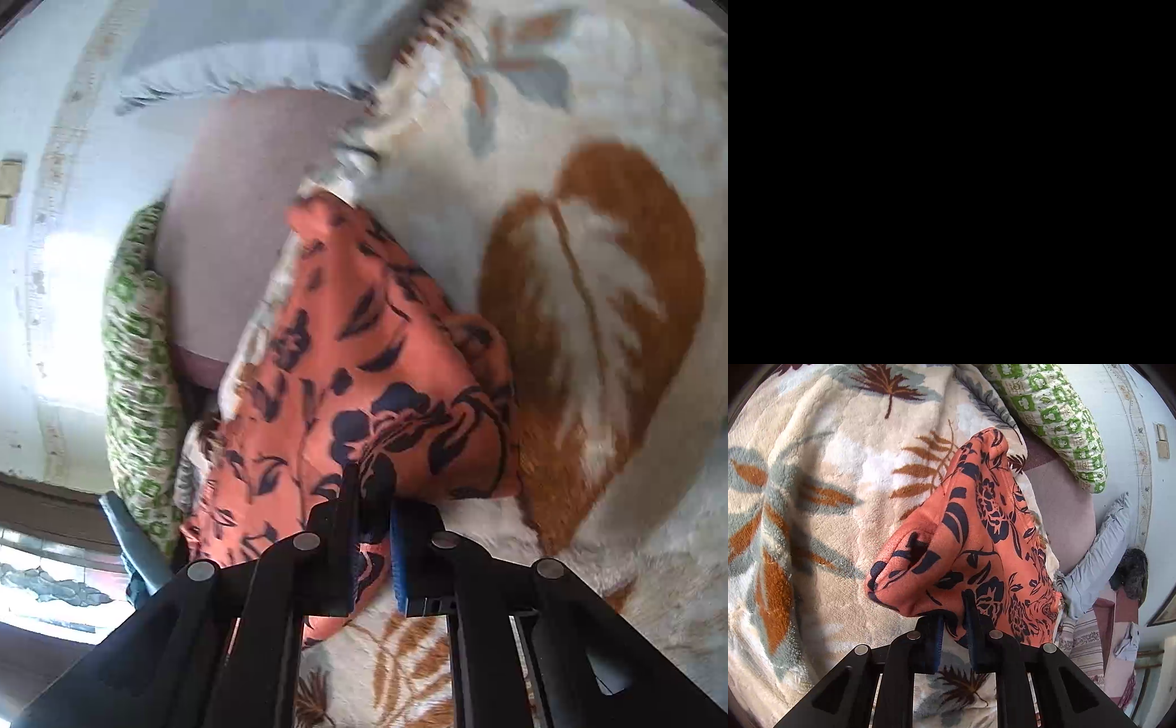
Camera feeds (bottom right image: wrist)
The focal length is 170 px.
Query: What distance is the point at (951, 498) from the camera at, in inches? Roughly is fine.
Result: It's 5 inches away.
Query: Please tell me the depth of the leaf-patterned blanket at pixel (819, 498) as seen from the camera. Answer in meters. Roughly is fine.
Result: I'd say 0.09 meters.
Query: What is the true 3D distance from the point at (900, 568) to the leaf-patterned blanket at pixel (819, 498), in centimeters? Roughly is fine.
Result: About 8 centimeters apart.
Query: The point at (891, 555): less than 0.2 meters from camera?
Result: Yes.
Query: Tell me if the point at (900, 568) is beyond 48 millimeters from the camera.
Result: Yes.
